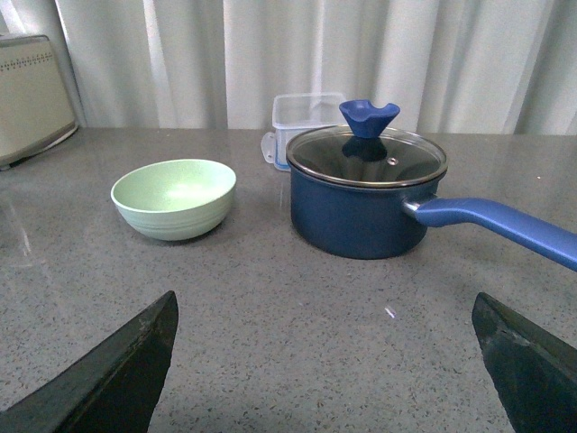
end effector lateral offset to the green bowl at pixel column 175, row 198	6.0 in left.
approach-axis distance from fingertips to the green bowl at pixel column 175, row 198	13.0 in.
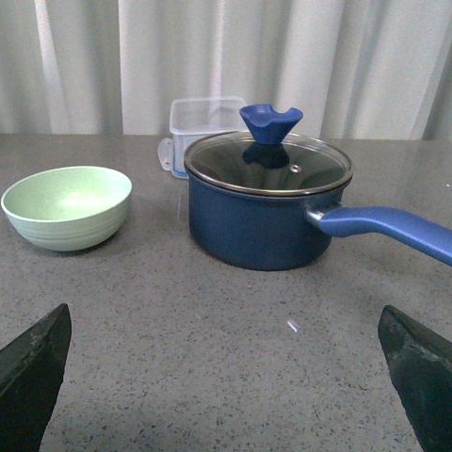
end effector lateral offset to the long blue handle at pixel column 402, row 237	5.6 in right.
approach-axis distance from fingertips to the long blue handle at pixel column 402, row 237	5.9 in.
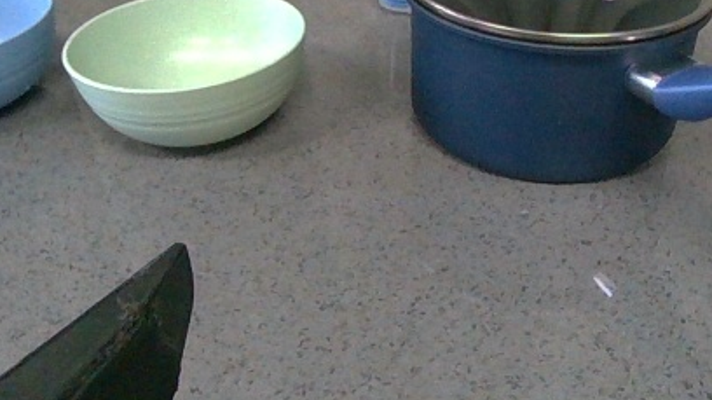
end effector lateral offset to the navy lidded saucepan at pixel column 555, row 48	2.3 in right.
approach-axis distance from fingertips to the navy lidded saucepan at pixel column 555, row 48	8.5 in.
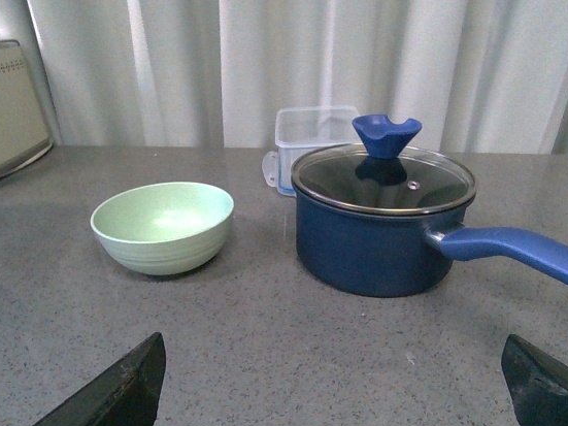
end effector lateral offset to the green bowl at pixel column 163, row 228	6.0 in left.
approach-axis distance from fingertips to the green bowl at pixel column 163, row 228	13.0 in.
